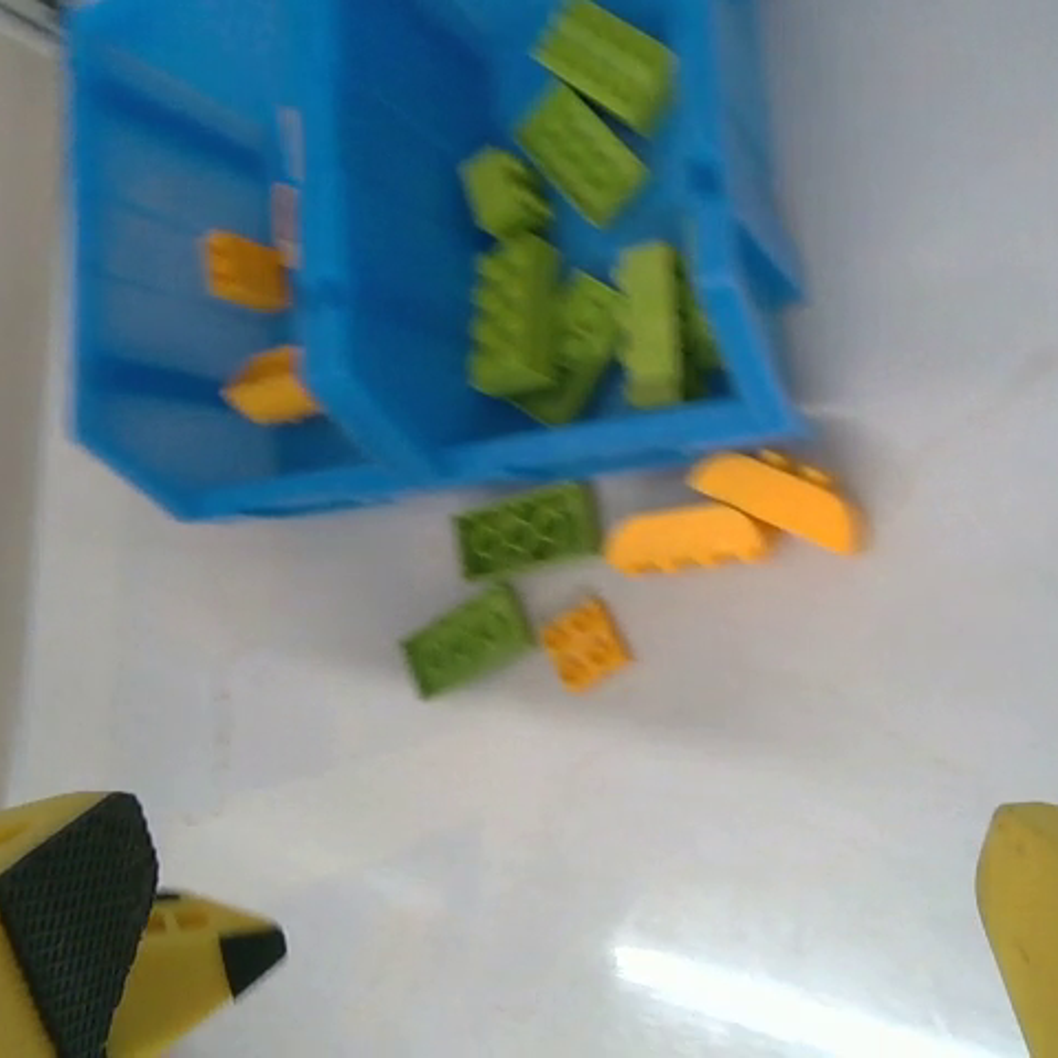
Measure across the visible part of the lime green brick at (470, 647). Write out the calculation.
Physical size: about 3.3 cm
Endpoints: (449, 611), (485, 672)
Apparent size = sqrt((485 - 449)^2 + (672 - 611)^2) = 71 px
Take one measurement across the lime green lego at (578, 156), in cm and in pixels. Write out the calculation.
Physical size: about 3.3 cm
Endpoints: (552, 184), (608, 127)
Apparent size = sqrt((608 - 552)^2 + (184 - 127)^2) = 80 px
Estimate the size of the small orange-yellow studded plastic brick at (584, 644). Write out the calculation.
Physical size: about 3.2 cm
Endpoints: (565, 613), (605, 677)
Apparent size = sqrt((605 - 565)^2 + (677 - 613)^2) = 75 px
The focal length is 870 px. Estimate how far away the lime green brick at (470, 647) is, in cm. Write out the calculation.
Depth = focal length * physical size / apparent size = 870 * 3.3 / 71 = 40.4 cm
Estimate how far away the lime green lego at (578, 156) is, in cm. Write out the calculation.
Depth = focal length * physical size / apparent size = 870 * 3.3 / 80 = 35.9 cm
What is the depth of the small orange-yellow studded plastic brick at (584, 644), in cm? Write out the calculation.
Depth = focal length * physical size / apparent size = 870 * 3.2 / 75 = 37.1 cm
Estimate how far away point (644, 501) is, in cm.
36.7
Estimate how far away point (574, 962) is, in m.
0.38
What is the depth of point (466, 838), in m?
0.41
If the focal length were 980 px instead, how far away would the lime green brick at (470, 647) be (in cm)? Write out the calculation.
Depth = focal length * physical size / apparent size = 980 * 3.3 / 71 = 45.5 cm
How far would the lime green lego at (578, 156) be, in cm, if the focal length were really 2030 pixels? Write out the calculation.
Depth = focal length * physical size / apparent size = 2030 * 3.3 / 80 = 83.7 cm
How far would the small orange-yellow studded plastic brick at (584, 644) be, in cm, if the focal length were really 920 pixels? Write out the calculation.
Depth = focal length * physical size / apparent size = 920 * 3.2 / 75 = 39.3 cm
